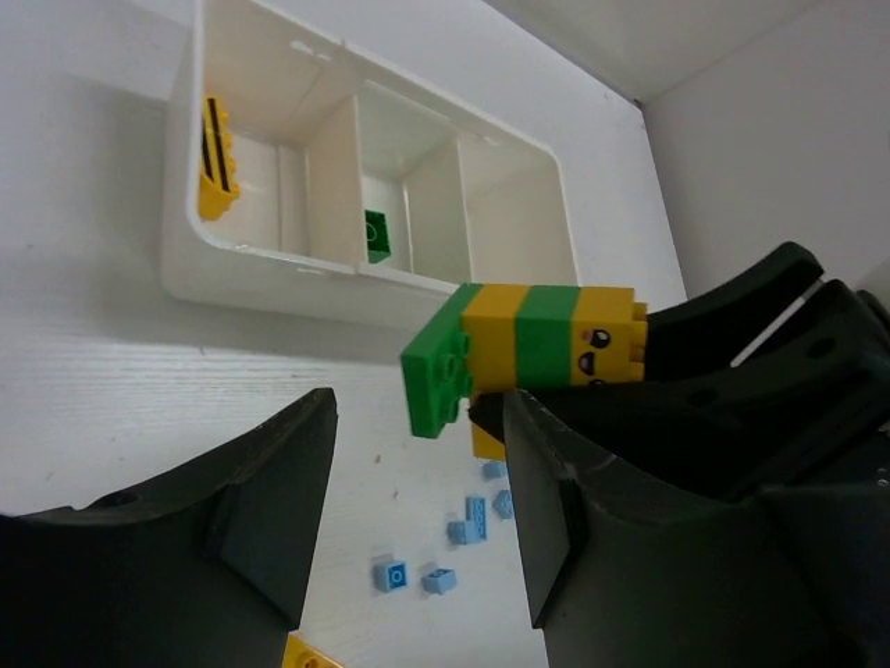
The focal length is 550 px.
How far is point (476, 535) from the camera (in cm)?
38.9
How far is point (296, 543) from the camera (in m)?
0.111
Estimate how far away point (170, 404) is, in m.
0.284
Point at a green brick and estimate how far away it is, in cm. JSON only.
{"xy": [545, 313], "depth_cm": 18.5}
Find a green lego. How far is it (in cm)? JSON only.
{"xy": [434, 361], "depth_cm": 16.9}
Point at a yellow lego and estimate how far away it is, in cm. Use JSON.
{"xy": [217, 188], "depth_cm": 29.5}
